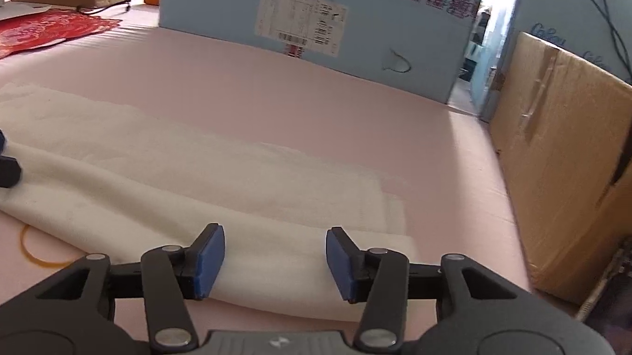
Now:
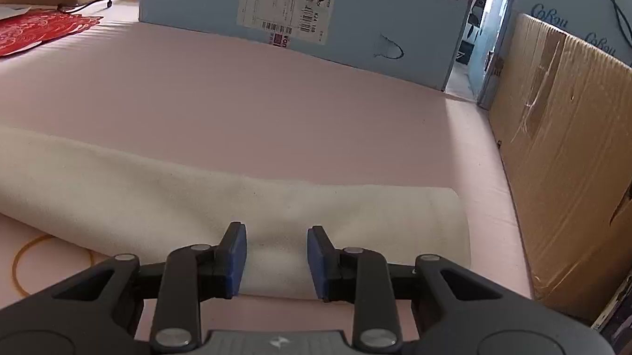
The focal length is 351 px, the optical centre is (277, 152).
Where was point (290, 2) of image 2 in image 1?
[305, 15]
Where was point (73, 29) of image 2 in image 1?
[95, 30]
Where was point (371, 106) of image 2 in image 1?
[380, 114]
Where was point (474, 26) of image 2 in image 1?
[477, 44]
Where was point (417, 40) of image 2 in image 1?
[424, 56]
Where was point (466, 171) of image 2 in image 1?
[467, 175]
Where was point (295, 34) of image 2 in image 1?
[309, 45]
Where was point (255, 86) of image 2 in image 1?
[273, 91]
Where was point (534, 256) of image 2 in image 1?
[530, 247]
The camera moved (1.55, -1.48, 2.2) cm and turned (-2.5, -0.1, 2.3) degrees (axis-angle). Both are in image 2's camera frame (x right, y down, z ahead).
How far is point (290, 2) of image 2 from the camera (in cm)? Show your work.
Same point in image 1: (305, 15)
Lens distortion: too large to triangulate
Estimated depth ≈ 42.6 cm
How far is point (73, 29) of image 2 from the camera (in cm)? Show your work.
Same point in image 1: (95, 30)
Lens distortion: too large to triangulate
Estimated depth ≈ 44.0 cm
